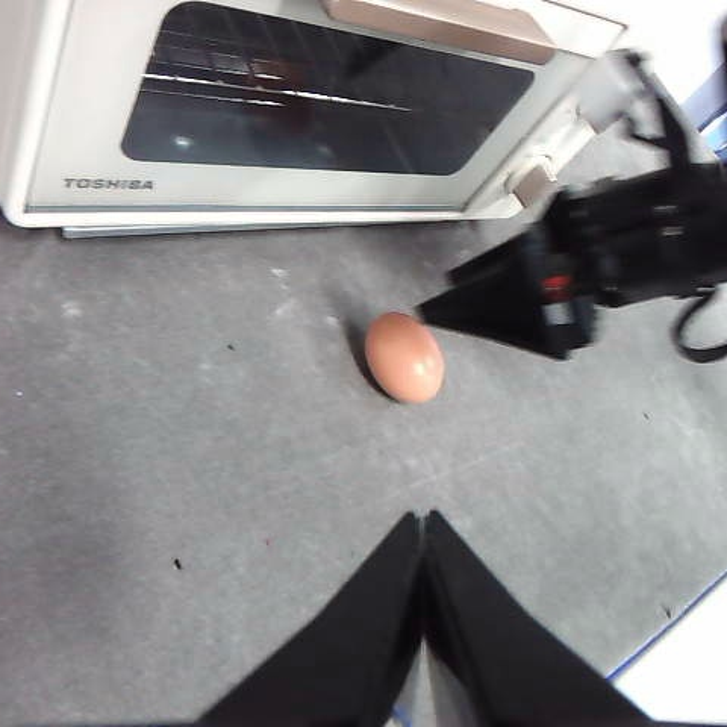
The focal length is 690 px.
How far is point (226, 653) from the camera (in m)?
0.299
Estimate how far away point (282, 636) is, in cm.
31.6
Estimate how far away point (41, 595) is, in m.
0.272
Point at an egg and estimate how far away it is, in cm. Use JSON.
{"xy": [403, 356], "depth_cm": 40.4}
